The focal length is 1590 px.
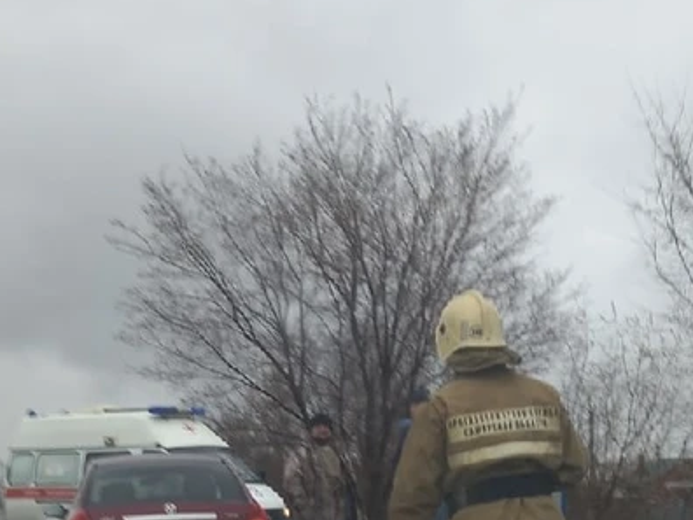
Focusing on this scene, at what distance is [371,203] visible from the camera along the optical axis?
24729mm

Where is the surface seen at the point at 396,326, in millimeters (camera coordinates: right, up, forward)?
(766, -1026, 24481)

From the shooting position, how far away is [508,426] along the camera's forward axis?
706 cm

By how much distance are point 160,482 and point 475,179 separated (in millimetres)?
12769

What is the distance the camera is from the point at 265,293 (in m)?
25.8

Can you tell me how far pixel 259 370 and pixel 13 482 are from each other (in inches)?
175

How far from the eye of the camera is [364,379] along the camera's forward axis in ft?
81.5

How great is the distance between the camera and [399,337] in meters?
24.5

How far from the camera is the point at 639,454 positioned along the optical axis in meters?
34.6

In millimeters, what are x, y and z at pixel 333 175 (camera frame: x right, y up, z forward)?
(-209, 1302, 24978)

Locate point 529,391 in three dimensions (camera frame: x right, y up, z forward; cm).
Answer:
(83, -60, 722)

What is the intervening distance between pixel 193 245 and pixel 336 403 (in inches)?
139

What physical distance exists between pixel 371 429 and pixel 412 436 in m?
17.7

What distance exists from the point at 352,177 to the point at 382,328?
2393mm

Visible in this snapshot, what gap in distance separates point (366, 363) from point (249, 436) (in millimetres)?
6884

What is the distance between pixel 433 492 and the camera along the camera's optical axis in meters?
7.14

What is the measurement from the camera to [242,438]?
104ft

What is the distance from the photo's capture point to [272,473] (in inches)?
1298
